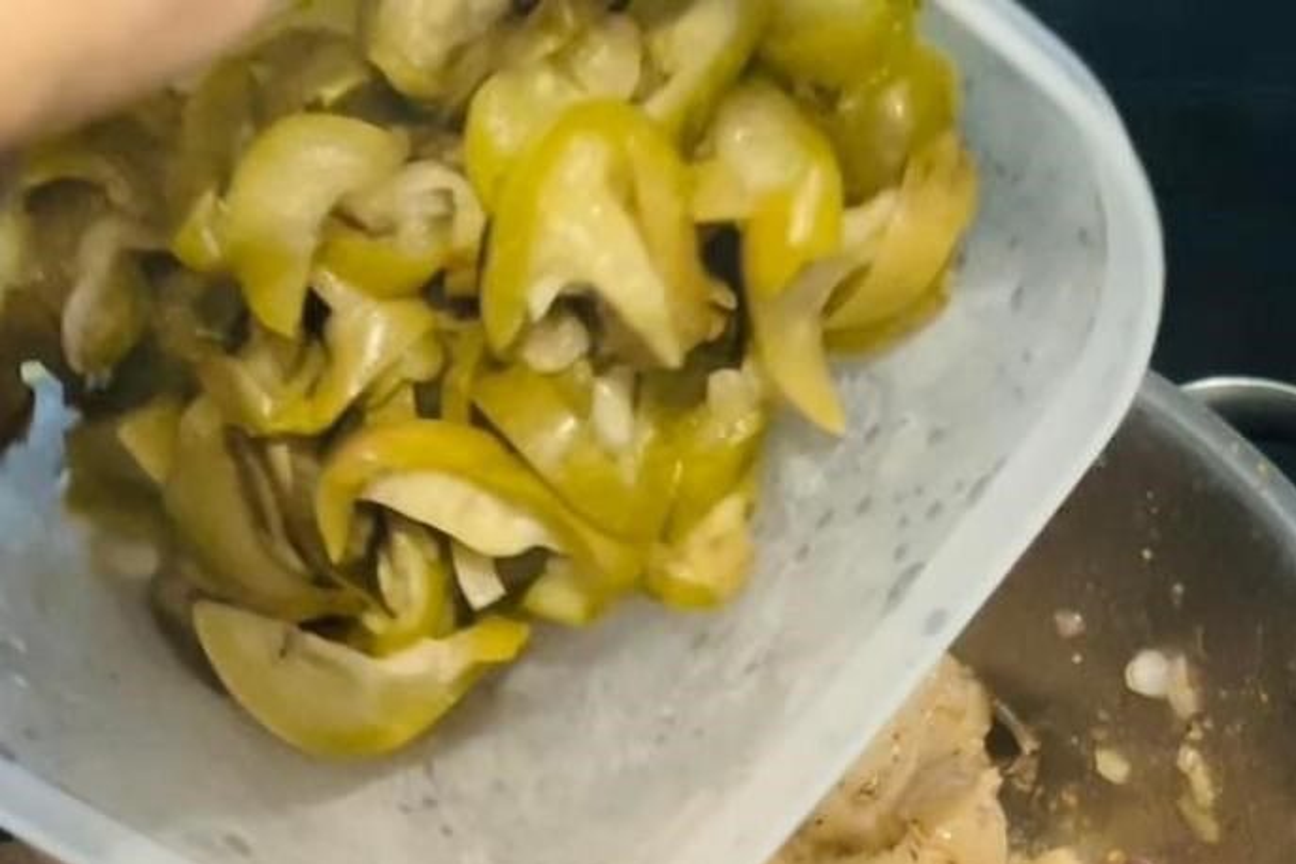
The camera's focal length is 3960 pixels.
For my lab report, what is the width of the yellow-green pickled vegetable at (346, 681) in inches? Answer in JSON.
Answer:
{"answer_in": 0.5}
